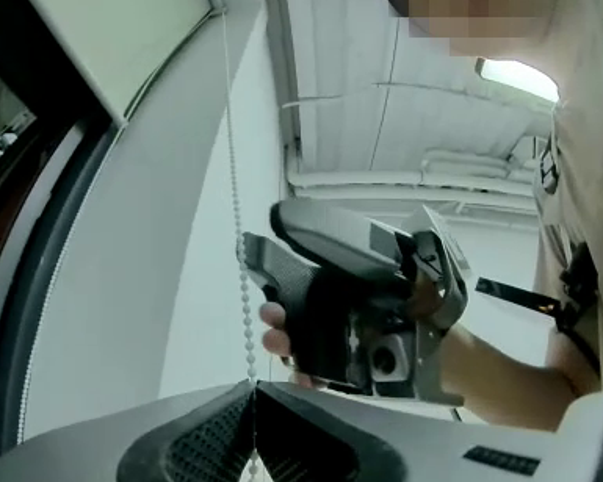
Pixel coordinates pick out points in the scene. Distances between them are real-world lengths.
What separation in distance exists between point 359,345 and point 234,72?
0.574 meters

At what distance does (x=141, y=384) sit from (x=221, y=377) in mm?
175

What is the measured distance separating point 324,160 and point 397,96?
0.804 meters

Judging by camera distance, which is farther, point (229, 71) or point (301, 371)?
point (229, 71)

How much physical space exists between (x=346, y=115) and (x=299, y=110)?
0.440 metres

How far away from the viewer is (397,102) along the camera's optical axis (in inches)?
63.45

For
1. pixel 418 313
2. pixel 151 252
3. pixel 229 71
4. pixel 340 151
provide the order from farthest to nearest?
1. pixel 340 151
2. pixel 229 71
3. pixel 151 252
4. pixel 418 313

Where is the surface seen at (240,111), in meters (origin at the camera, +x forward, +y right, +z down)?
(0.495, -0.128, -0.296)

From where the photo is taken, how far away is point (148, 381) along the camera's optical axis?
182 millimetres

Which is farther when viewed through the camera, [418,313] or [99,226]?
[99,226]

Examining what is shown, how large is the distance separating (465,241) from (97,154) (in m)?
2.560

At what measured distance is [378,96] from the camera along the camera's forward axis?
5.198ft

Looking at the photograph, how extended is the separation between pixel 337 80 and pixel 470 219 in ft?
5.542

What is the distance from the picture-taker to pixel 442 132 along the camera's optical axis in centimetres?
178.1

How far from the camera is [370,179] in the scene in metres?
1.805

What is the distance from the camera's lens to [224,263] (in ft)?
1.242

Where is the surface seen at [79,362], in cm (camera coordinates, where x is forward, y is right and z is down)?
(18.4, -26.4, 14.4)

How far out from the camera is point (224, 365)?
0.353m

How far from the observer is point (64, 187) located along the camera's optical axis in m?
0.278

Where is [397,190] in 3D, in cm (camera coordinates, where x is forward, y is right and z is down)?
(189.4, 76.8, -41.2)

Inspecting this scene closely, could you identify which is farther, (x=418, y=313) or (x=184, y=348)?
(x=184, y=348)

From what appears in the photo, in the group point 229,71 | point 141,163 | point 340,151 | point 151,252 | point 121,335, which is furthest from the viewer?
point 340,151

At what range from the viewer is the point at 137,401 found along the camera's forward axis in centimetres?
17.0
